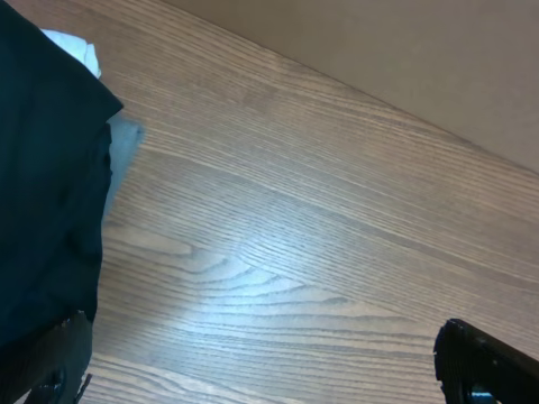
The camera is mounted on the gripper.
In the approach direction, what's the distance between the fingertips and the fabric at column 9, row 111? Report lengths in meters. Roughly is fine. 0.14 m
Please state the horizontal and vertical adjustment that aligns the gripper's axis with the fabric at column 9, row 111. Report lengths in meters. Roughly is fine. 0.15 m left, 0.03 m up
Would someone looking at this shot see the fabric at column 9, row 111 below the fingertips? no
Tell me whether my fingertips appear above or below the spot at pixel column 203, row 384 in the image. above
